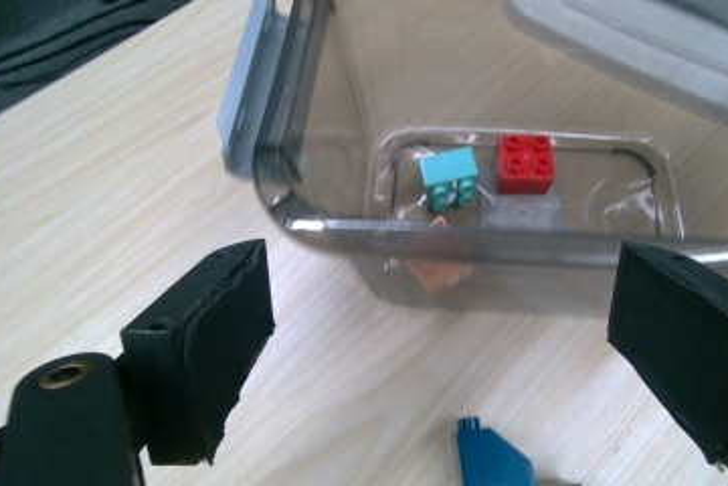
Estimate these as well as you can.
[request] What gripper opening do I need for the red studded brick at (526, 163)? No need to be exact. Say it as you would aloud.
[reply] three centimetres
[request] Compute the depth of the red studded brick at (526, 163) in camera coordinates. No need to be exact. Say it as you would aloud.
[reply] twenty-seven centimetres
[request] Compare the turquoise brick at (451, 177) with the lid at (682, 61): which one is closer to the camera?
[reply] the turquoise brick
